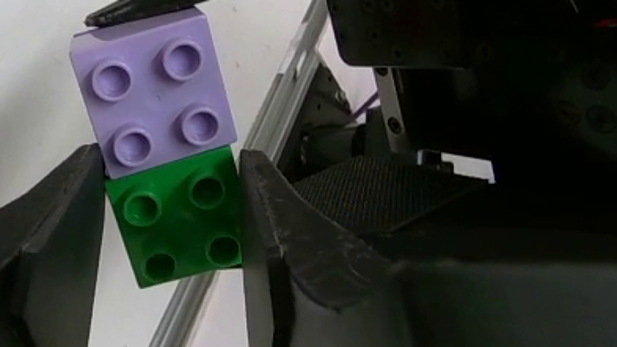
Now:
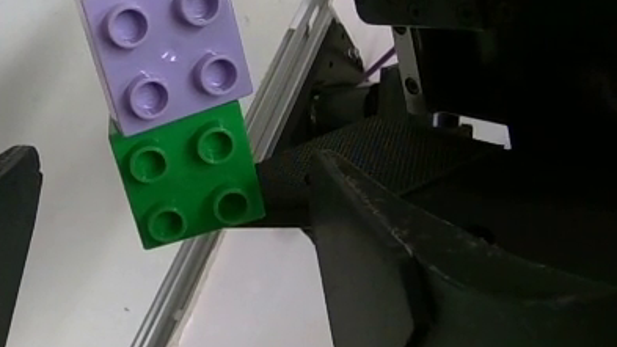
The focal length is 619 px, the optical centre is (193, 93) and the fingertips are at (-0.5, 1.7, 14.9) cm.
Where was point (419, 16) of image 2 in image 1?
[401, 57]
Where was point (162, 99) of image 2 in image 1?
[145, 149]
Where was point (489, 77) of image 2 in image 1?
[470, 115]
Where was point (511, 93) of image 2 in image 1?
[492, 129]
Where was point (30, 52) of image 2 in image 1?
[34, 97]
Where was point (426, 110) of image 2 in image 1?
[409, 149]
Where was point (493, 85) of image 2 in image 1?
[475, 122]
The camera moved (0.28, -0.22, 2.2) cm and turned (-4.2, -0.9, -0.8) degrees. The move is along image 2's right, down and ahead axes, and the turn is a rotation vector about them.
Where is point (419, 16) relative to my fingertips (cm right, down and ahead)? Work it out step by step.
Same point in image 1: (401, 57)
Lens distortion: small
Corrected for the turn = (401, 57) rotated by (4.2, 0.9, 0.8) degrees = (414, 14)
Disparity in x = 414 - 419 = -5 px, too small to triangulate
Depth ~ 17.0 cm
Right of the camera = (x - centre x) * depth / focal length = (419 - 193) * 17.0 / 619 = 6.2 cm
Down from the camera = (y - centre y) * depth / focal length = (16 - 93) * 17.0 / 619 = -2.1 cm
From the fingertips = (right, down, depth) - fingertips = (6.2, -2.1, 17.0) - (-0.5, 1.7, 14.9) = (6.7, -3.8, 2.1) cm
Would closing now pinch that exact spot? no
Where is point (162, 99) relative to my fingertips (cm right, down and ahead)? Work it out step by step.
Same point in image 1: (145, 149)
Lens distortion: small
Corrected for the turn = (145, 149) rotated by (4.2, 0.9, 0.8) degrees = (154, 103)
Disparity in x = 154 - 162 = -8 px, too small to triangulate
Depth ~ 14.0 cm
Right of the camera = (x - centre x) * depth / focal length = (162 - 193) * 14.0 / 619 = -0.7 cm
Down from the camera = (y - centre y) * depth / focal length = (99 - 93) * 14.0 / 619 = 0.1 cm
From the fingertips = (right, down, depth) - fingertips = (-0.7, 0.1, 14.0) - (-0.5, 1.7, 14.9) = (-0.2, -1.6, -0.9) cm
Would closing now pinch that exact spot? maybe
